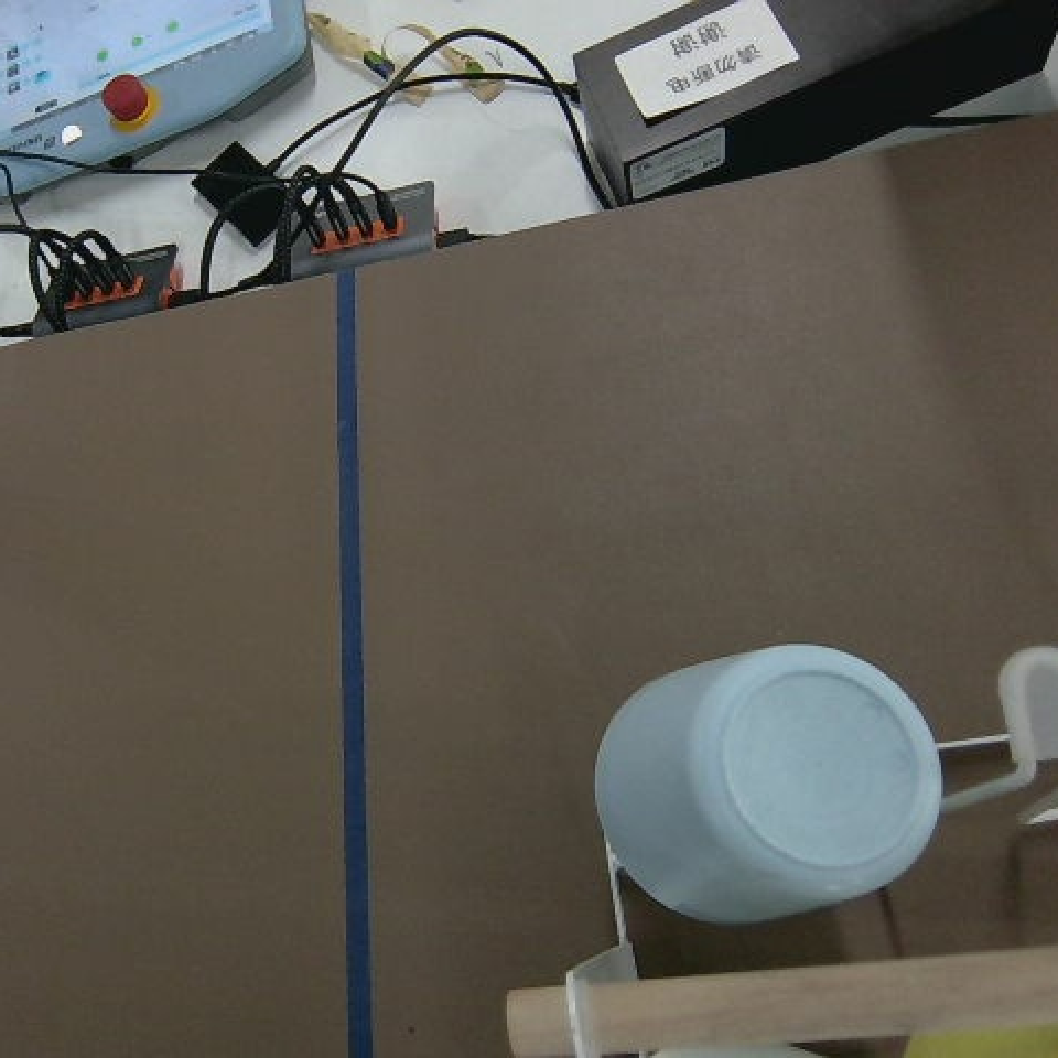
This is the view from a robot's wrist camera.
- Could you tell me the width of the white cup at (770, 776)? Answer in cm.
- About 5.9 cm
